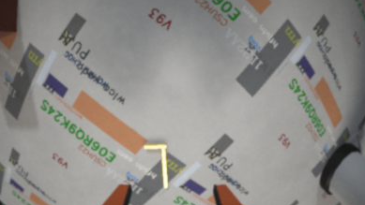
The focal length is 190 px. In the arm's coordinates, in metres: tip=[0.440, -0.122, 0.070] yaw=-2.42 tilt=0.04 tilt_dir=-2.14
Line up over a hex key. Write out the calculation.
Hex key: at (163, 159)
Spot straight below the gripper: (170, 146)
Error right in the image: about -0.006 m
Error up in the image: about -0.013 m
Image right, in the arm's axes = (cos(yaw), sin(yaw)) = (cos(-2.42), sin(-2.42)) = (-0.751, -0.661)
Image up, in the arm's axes = (-sin(yaw), cos(yaw)) = (0.661, -0.751)
Move = error right * image right + error up * image up = -0.006 * (-0.751, -0.661) + (-0.013) * (0.661, -0.751) = (-0.004, 0.014) m
New position = tip + move = (0.440, -0.122) + (-0.004, 0.014) = (0.436, -0.108) m
Length of the move = sqrt((-0.004)^2 + 0.014^2) = 0.015 m
Lined up before the move (within 0.02 m)? 0.015 < 0.02, so yes
